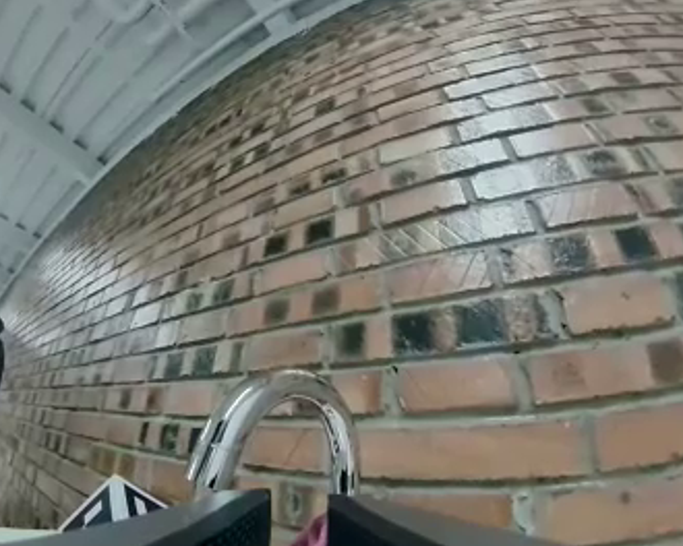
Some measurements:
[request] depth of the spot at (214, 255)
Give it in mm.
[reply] The spot at (214, 255) lies at roughly 561 millimeters from the camera.
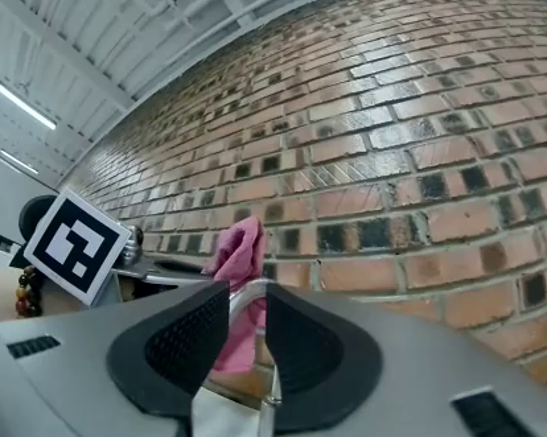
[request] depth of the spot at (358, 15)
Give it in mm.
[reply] The spot at (358, 15) lies at roughly 519 millimeters from the camera.
